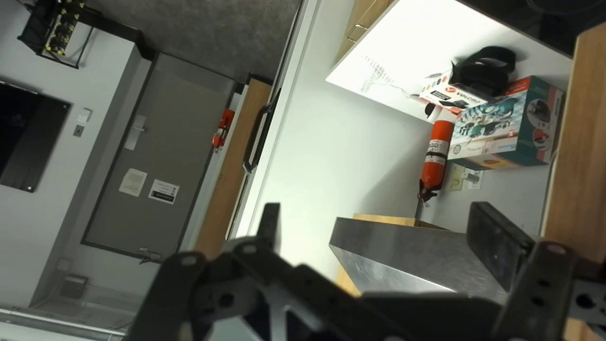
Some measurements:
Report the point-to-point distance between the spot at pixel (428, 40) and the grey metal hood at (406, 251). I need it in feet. approximately 2.4 feet
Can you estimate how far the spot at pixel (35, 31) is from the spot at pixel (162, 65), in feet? approximately 4.1 feet
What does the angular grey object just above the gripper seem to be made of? Smooth metal, probably steel
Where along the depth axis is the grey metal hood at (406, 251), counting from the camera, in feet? approximately 1.9 feet
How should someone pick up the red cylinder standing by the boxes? It looks like a fire extinguisher, so keep it upright, hold it firmly and avoid squeezing the lever at the top.
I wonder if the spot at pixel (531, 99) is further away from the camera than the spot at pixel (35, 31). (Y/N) N
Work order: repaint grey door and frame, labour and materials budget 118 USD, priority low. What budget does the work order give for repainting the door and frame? The work order gives a budget of 118 USD.
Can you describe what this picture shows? It is a tilted view past a black gripper of a room with a grey door, white walls, wooden-edged cabinetry, a red fire extinguisher and some colourful boxes.
